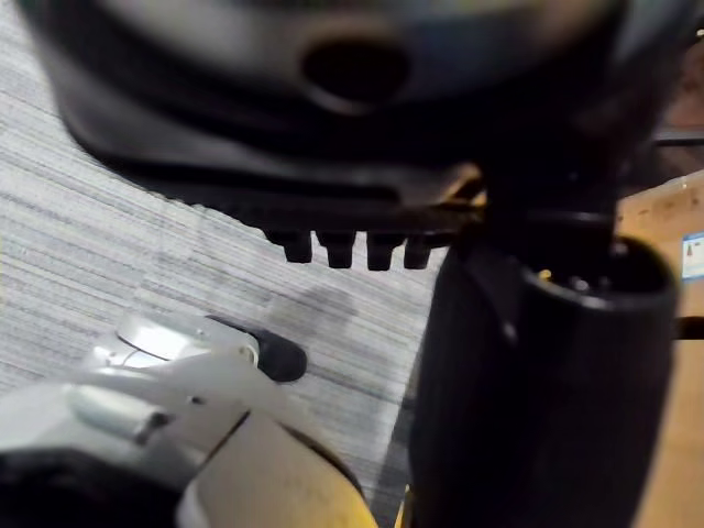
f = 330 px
Is the spot at [624, 142] farther from the camera than the spot at [380, 318], or is it the other way around?
=> the spot at [380, 318]
Which one is closer to the lens, the spot at [42, 226] or the spot at [193, 407], in this image?
=> the spot at [193, 407]
How far off is the spot at [631, 348] from whoever took this picture?
=> ~42 millimeters
Give me the range from the camera to the spot at [110, 296].
=> ~492 millimeters
What's the depth of the spot at [34, 358] in this frame?
=> ~458 millimeters
